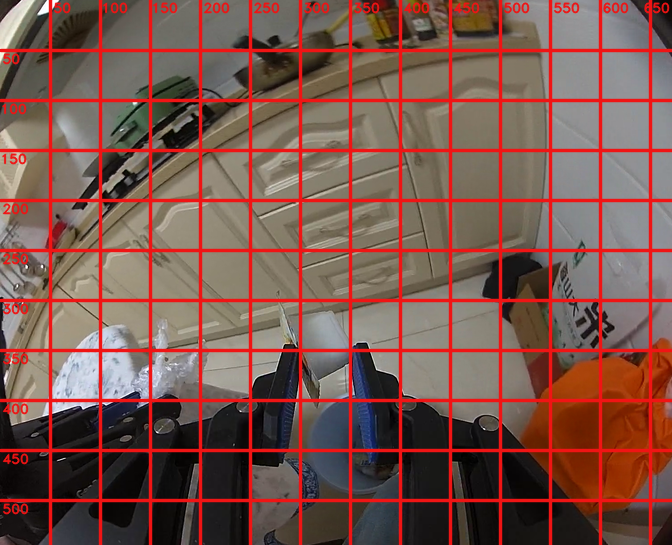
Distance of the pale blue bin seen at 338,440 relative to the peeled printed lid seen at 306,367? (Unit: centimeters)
66.3 cm

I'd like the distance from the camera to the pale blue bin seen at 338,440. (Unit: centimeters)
64.1 cm

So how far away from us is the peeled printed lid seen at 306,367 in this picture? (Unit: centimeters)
11.4 cm

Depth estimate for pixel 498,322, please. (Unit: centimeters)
80.9 cm

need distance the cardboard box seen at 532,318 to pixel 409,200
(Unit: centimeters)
46.2 cm

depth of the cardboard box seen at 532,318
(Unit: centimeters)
60.8 cm

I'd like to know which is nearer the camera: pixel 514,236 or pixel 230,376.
Pixel 514,236

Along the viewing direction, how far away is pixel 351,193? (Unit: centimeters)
66.3 cm

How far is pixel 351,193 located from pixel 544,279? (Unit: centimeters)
58.7 cm

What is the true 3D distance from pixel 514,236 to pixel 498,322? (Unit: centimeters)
28.9 cm

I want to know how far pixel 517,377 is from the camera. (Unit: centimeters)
67.1 cm

